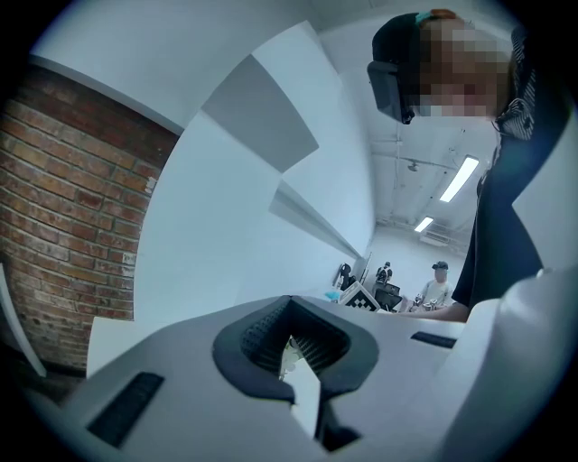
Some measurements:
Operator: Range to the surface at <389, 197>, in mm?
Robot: I'd say 3103 millimetres.
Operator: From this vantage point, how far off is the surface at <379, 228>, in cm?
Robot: 463.2 centimetres from the camera.
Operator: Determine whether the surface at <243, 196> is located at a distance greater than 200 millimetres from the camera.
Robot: Yes.
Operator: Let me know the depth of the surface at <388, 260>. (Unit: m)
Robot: The surface at <388, 260> sits about 4.144 metres away.
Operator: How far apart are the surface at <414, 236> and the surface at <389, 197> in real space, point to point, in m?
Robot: Looks like 2.470 metres.
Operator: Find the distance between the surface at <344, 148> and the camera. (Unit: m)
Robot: 1.150 metres or so.
